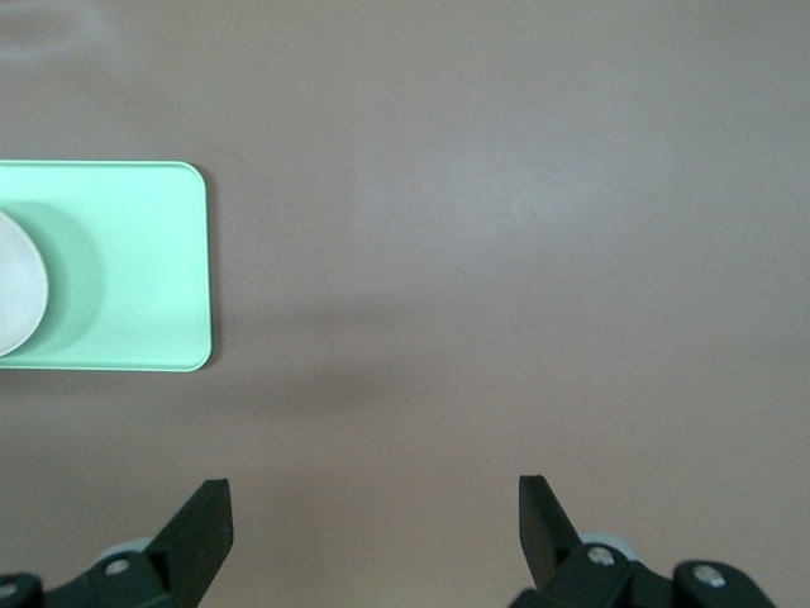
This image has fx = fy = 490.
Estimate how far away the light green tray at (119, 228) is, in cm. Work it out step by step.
Actual size ≈ 26.5 cm
Edge pixels: (105, 162), (105, 369)
Size in pixels = 369 - 162 = 207 px
Depth = focal length · actual size / size in pixels = 490 · 26.5 / 207 = 62.7 cm
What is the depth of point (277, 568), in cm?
67.1
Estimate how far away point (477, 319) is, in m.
0.620
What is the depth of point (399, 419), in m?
0.639
